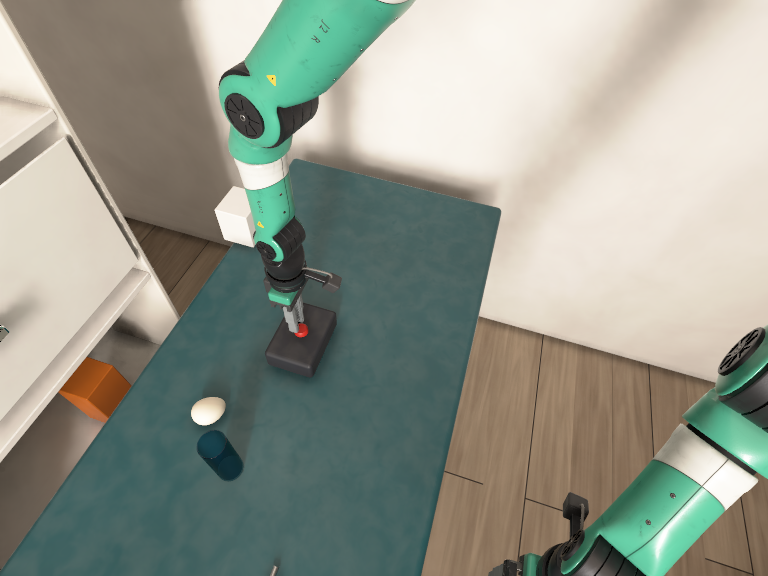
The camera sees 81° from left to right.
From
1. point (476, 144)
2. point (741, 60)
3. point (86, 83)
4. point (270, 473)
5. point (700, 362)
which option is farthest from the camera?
point (700, 362)

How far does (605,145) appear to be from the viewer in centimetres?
116.5

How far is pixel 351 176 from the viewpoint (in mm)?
1270

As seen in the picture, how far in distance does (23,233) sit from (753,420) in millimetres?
894

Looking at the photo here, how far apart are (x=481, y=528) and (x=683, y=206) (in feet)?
3.68

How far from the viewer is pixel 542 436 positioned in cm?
160.3

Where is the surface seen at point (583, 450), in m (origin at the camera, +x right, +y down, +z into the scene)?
(0.701, 0.571, 1.580)

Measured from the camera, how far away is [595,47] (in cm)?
100.3

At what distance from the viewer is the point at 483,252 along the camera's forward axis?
112.1cm

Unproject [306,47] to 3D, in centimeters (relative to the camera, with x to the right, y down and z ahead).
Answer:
(-6.6, -20.4, 38.1)

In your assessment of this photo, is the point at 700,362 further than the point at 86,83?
Yes

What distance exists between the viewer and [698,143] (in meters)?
1.09

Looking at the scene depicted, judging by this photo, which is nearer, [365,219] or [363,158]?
[365,219]

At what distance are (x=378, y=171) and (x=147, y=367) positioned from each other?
0.90m

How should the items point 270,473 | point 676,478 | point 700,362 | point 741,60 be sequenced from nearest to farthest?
point 676,478 → point 270,473 → point 741,60 → point 700,362

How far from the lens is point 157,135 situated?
1.64 metres

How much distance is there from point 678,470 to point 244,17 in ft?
4.42

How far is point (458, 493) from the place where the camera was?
147.4 cm

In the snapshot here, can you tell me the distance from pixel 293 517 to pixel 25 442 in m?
0.81

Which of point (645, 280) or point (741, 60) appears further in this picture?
point (645, 280)

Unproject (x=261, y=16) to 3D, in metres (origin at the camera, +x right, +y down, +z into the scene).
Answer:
(-0.322, -0.713, 1.180)

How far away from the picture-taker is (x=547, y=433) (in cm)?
161.0

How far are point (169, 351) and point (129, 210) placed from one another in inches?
57.37
